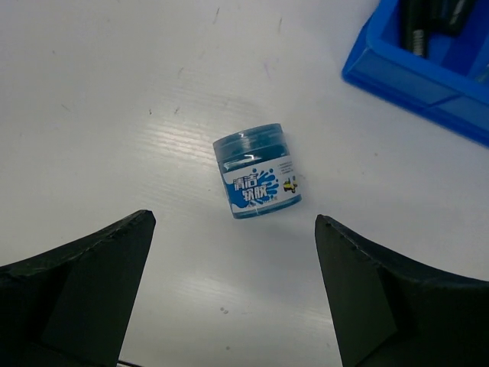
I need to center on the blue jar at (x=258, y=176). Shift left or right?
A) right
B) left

A

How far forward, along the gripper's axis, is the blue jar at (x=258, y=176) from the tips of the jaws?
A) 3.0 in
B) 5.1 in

A

